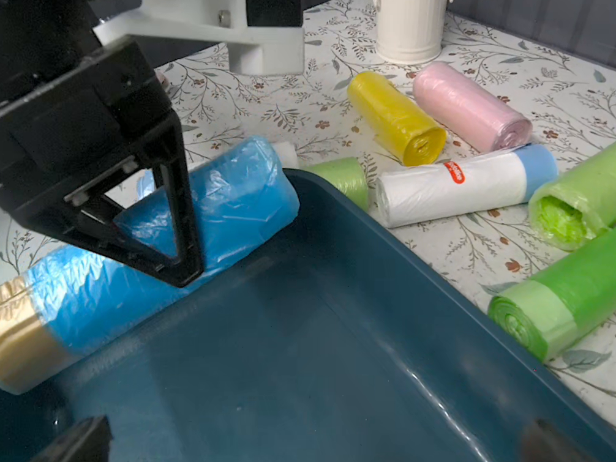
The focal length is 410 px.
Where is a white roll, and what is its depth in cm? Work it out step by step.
Location: (493, 180)
Opposite edges: (377, 202), (556, 168)
Apparent size = sqrt((556 - 377)^2 + (202 - 168)^2) = 182 px
Physical size: about 15.0 cm
Distance from the camera = focal length * physical size / apparent size = 410 * 15.0 / 182 = 33.8 cm
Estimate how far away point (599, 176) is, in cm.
31.5
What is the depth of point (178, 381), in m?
0.277
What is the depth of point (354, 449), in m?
0.240
